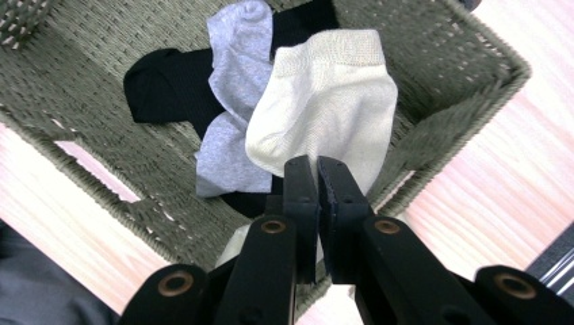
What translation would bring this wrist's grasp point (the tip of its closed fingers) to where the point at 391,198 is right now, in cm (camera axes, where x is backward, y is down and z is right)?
(-9.5, 1.9, 6.6)

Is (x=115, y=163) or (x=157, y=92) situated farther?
(x=157, y=92)

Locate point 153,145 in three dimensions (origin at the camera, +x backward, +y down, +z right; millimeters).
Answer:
(-321, -18, -145)

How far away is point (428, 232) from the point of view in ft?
1.043

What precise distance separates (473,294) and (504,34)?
1.106ft

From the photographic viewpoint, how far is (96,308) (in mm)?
342

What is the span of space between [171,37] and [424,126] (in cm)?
27.1

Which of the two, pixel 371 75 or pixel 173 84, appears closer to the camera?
pixel 371 75

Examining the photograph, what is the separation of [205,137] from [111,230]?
6.60 inches

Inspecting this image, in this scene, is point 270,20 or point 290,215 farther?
point 270,20

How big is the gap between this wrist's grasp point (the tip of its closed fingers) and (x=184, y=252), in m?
0.156

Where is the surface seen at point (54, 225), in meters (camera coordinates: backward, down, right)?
(-0.342, 0.074, -0.271)

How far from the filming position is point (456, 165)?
12.20 inches

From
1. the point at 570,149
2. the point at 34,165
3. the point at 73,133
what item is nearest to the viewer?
the point at 73,133

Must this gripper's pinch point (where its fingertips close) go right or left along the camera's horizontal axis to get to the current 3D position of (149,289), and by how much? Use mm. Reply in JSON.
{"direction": "left", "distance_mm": 35}

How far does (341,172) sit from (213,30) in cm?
23.9

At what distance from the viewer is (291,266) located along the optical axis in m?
0.060

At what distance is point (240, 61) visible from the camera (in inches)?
11.01

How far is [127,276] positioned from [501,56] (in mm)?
412

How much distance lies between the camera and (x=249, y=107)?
28.2 centimetres

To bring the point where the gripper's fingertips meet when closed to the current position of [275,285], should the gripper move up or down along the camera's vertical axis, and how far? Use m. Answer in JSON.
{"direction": "down", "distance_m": 0.016}

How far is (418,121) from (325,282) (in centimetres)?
19.1

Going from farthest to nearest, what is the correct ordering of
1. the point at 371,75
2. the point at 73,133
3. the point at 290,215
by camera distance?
the point at 73,133 > the point at 371,75 > the point at 290,215

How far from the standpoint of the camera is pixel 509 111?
0.992ft

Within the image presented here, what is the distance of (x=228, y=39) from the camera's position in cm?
27.9

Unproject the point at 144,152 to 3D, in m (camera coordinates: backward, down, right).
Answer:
(-0.322, -0.011, -0.156)

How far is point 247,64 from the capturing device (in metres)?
0.283
